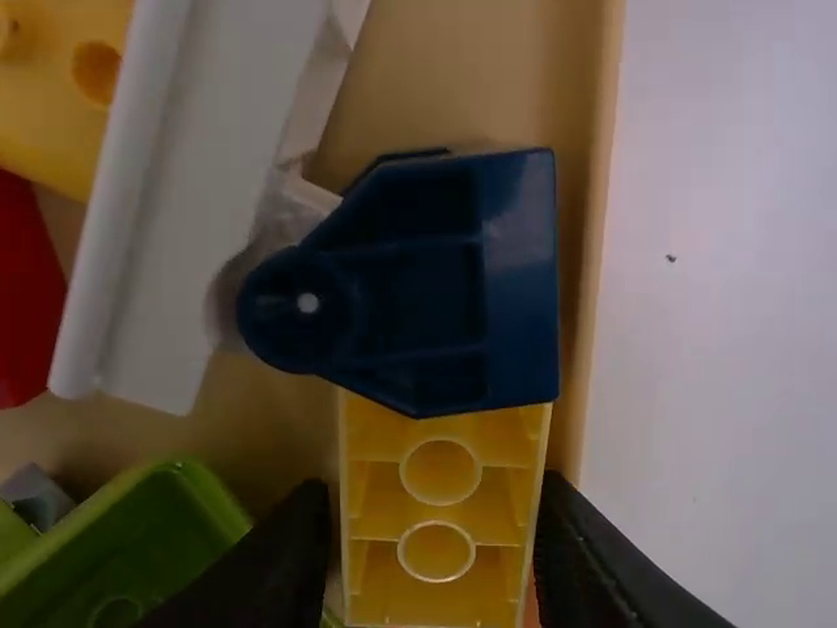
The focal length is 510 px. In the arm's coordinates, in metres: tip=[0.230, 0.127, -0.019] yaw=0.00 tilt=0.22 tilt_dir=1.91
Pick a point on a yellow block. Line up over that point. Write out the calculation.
Yellow block: pixel (438, 525)
Where the gripper would land: (432, 504)
Gap right in the image ≈ 0.002 m
Gap up in the image ≈ 0.003 m
Image right, in the arm's axes = (cos(yaw), sin(yaw)) = (cos(0.00), sin(0.00)) = (1.000, 0.000)
Image up, in the arm's axes = (-sin(yaw), cos(yaw)) = (0.000, 1.000)
Move = gap right × image right + gap up × image up = 0.002 × (1.000, 0.000) + 0.003 × (0.000, 1.000) = (0.002, 0.003) m
Goal = tip + move = (0.230, 0.127) + (0.002, 0.003) = (0.232, 0.130) m
Length of the move = √(0.002² + 0.003²) = 0.004 m
Lined up already (within 0.02 m)? 0.004 < 0.02, so yes
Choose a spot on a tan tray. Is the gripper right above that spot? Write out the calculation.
Tan tray: pixel (603, 141)
Where the gripper would land: (432, 504)
Gap right in the image ≈ 0.029 m
Gap up in the image ≈ 0.064 m
Image right, in the arm's axes = (cos(yaw), sin(yaw)) = (cos(0.00), sin(0.00)) = (1.000, 0.000)
Image up, in the arm's axes = (-sin(yaw), cos(yaw)) = (0.000, 1.000)
Move = gap right × image right + gap up × image up = 0.029 × (1.000, 0.000) + 0.064 × (0.000, 1.000) = (0.029, 0.064) m
Goal = tip + move = (0.230, 0.127) + (0.029, 0.064) = (0.259, 0.191) m
Length of the move = √(0.029² + 0.064²) = 0.070 m
Lined up (within 0.02 m)? 0.070 ≥ 0.02, so no
